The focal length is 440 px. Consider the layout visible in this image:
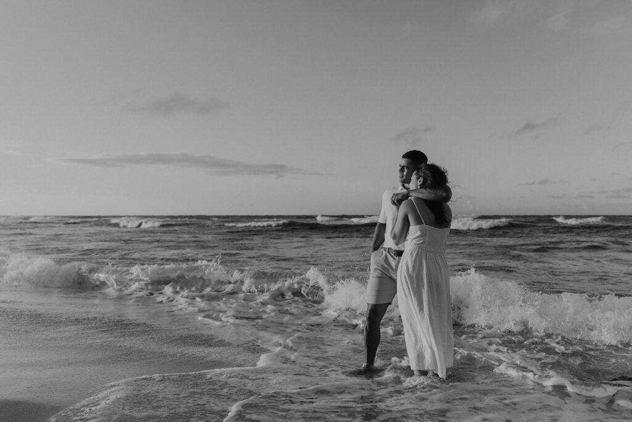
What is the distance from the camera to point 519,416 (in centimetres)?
333

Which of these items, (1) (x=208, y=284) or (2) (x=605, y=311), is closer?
(2) (x=605, y=311)

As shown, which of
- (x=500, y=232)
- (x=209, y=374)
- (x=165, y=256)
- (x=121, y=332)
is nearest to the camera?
(x=209, y=374)

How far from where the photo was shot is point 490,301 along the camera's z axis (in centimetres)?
700

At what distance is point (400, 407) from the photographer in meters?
3.43

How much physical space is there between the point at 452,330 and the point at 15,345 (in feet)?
16.0

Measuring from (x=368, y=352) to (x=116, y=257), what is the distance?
12.5 meters

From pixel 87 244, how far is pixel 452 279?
17.3 meters

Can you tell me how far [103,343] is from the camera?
5.28m

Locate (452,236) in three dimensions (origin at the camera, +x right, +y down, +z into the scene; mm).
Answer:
(7129, 1320, 22703)

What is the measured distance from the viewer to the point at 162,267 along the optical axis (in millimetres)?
10648

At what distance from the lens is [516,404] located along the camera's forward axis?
11.8 feet

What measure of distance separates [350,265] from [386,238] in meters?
8.06

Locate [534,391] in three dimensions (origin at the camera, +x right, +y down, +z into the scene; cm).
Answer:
(196, 162, 391)

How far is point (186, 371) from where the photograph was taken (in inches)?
172

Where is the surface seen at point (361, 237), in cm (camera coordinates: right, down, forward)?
(243, 140, 2298)

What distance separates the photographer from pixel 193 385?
150 inches

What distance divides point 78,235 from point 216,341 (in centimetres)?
2505

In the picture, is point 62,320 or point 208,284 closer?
point 62,320

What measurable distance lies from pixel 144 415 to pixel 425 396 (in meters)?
2.22

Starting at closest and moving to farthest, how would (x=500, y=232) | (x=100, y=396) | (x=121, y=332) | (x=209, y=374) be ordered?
(x=100, y=396) → (x=209, y=374) → (x=121, y=332) → (x=500, y=232)

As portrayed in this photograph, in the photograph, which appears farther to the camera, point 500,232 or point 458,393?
point 500,232

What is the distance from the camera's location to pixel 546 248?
17.1 m
